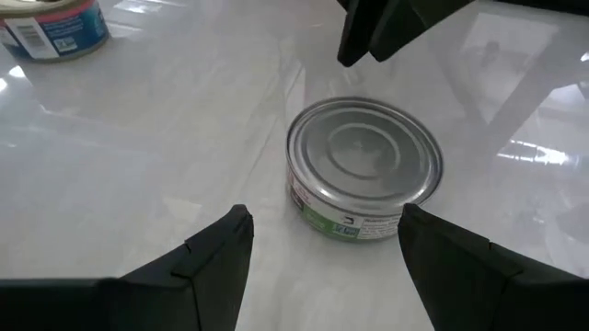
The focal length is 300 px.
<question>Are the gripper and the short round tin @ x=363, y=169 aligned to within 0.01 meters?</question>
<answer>no</answer>
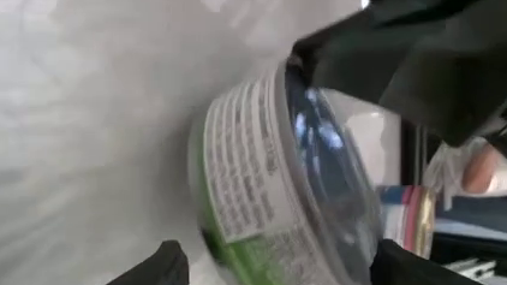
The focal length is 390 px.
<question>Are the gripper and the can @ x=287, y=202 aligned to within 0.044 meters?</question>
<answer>yes</answer>
